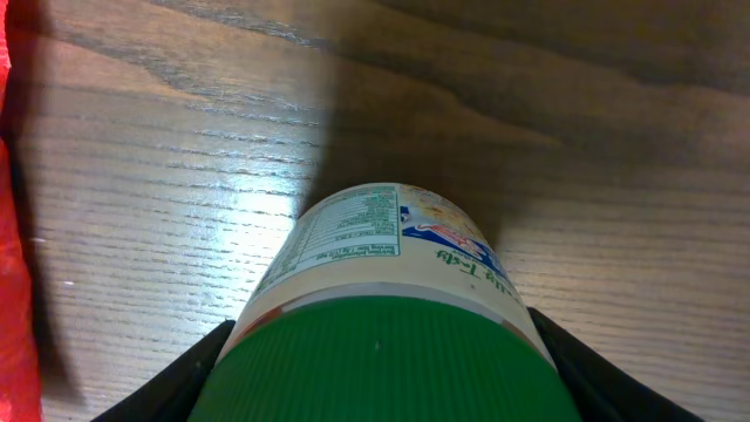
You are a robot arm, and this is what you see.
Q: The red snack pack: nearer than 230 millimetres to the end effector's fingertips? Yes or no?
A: Yes.
